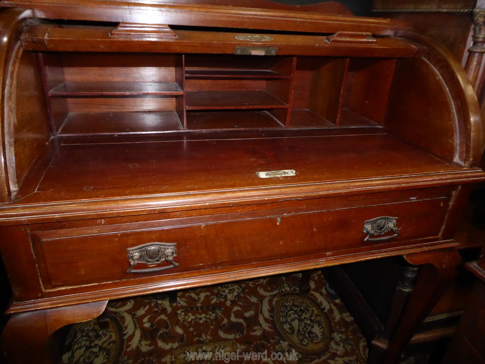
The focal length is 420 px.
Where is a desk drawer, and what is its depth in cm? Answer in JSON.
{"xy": [230, 239], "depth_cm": 87.8}
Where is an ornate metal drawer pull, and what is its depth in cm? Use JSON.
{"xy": [152, 256], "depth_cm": 84.4}
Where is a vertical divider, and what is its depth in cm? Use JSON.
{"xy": [49, 98], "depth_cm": 98.4}
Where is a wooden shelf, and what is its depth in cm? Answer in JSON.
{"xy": [116, 89], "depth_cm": 105.5}
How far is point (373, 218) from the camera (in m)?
0.96
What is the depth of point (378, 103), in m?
1.23
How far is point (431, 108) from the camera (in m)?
1.05
